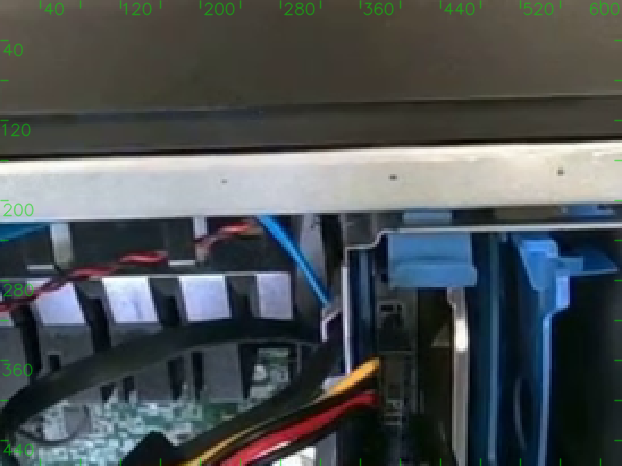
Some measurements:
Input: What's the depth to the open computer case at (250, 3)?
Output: 12.7cm
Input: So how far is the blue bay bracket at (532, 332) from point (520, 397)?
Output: 2.9cm
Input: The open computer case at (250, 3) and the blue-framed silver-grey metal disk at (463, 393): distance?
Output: 9.4cm
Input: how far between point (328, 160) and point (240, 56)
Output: 2.2cm
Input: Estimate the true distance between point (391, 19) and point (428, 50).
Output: 0.8cm
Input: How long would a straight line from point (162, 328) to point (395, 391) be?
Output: 8.7cm
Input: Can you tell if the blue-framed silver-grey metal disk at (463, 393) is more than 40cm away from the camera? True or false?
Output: false
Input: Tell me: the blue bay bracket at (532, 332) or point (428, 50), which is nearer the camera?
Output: point (428, 50)
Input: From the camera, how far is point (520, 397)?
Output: 21.0cm
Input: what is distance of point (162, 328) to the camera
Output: 22.7cm
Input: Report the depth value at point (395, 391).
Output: 16.3cm
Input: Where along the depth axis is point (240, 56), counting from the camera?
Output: 12.9cm
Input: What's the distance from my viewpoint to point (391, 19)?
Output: 12.7cm
